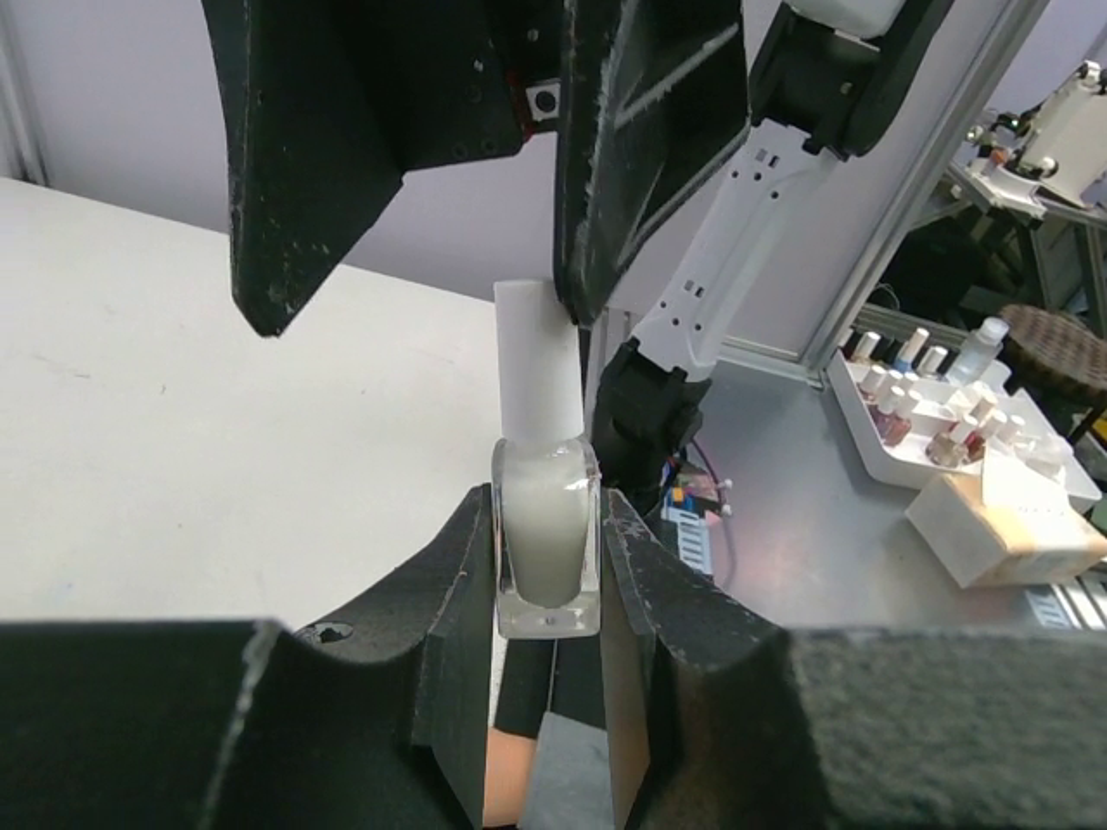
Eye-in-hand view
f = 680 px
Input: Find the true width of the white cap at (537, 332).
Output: 0.015 m
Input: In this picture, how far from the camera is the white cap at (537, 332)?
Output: 0.121 m
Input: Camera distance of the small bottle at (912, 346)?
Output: 0.849 m
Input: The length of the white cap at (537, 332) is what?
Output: 0.029 m
